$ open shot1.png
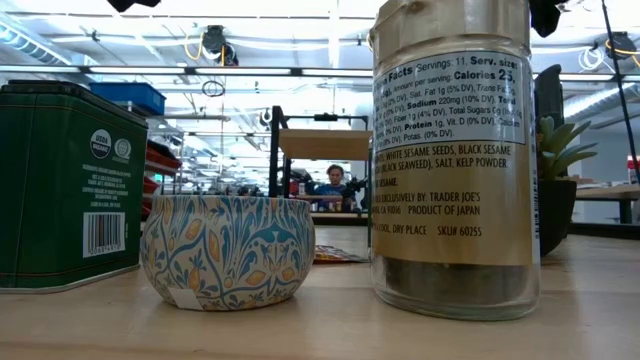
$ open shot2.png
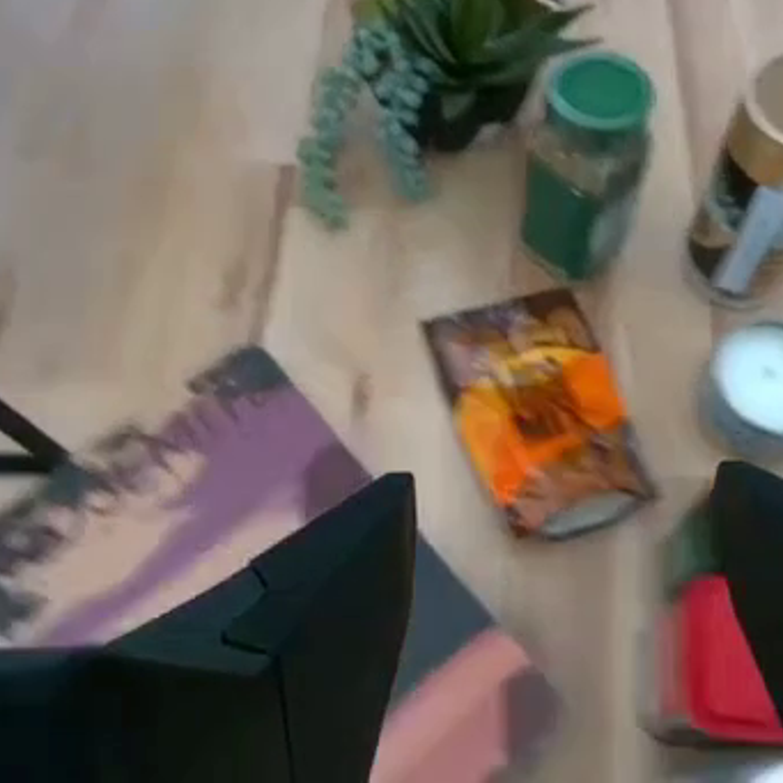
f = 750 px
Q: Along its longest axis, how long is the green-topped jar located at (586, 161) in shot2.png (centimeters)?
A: 10.9 centimeters.
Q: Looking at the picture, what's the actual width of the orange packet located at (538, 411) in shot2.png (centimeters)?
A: Maybe 7.7 centimeters.
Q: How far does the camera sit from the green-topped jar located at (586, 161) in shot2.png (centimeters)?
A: It's 31.0 centimeters away.
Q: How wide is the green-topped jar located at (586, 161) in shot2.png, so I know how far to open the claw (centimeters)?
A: 5.1 centimeters
